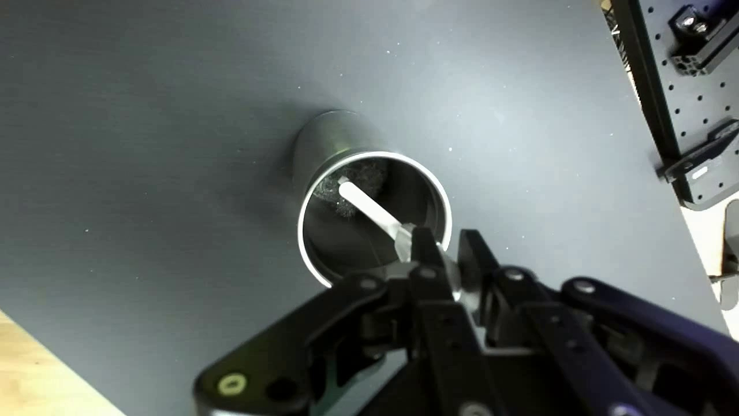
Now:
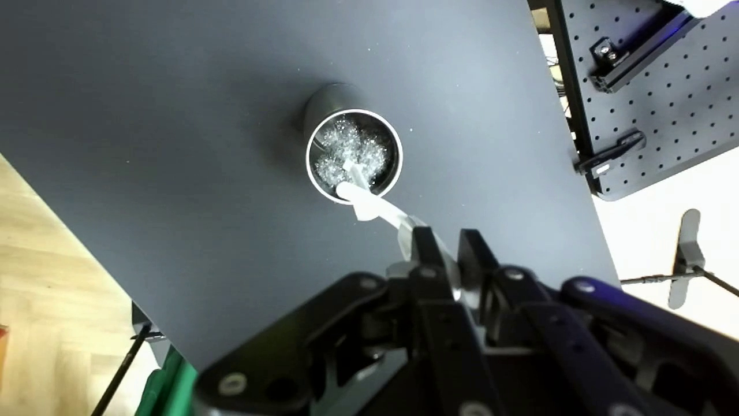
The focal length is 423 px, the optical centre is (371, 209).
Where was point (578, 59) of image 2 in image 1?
[655, 36]
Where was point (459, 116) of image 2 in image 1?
[509, 125]
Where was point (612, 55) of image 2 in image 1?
[700, 27]
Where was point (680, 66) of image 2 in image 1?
out of view
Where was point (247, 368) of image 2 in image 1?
on the gripper
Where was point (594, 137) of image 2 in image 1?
[680, 134]
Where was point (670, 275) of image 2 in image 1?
[720, 275]
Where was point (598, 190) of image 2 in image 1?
[686, 199]
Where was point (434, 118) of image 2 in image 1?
[477, 132]
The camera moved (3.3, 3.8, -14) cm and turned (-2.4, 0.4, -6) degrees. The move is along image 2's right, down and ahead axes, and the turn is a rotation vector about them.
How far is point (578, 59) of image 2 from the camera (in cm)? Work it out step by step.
In image 1: (655, 36)
Lens distortion: small
With the camera's turn undone = (655, 36) rotated by (2.4, -0.4, 6) degrees = (673, 47)
Parallax in x = 673 − 578 = 95 px
Pixels from centre = 673 − 371 = 302 px
Depth = (focal length × move right − pixels from centre × move ahead) ÷ parallax = (423 × 3.3 − 302 × (-14)) ÷ 95 = (1395.9 − (-4228)) ÷ 95 = 5623.9 ÷ 95 = 59.2 cm
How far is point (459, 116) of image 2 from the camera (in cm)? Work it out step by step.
In image 1: (509, 125)
Lens distortion: small
With the camera's turn undone = (509, 125) rotated by (2.4, -0.4, 6) degrees = (516, 122)
Parallax in x = 516 − 459 = 57 px
Pixels from centre = 516 − 371 = 145 px
Depth = (focal length × move right − pixels from centre × move ahead) ÷ parallax = (423 × 3.3 − 145 × (-14)) ÷ 57 = (1395.9 − (-2030)) ÷ 57 = 3425.9 ÷ 57 = 60.1 cm
